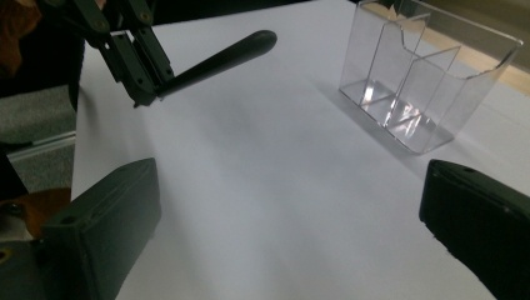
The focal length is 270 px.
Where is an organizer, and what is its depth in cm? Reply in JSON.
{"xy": [425, 64], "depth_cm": 21.7}
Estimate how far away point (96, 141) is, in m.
0.278
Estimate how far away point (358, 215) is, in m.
0.217
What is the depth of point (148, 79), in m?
0.160
